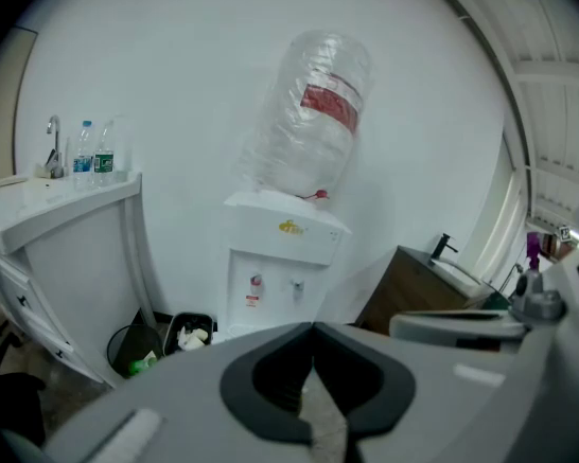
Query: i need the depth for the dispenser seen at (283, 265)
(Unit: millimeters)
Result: approximately 387 millimeters
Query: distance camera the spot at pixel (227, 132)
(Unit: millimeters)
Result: approximately 461 millimeters
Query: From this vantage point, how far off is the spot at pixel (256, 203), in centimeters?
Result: approximately 31.8 centimeters
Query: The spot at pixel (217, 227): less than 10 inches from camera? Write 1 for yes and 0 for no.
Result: 0
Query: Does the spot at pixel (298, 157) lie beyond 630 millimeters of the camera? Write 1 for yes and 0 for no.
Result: 0
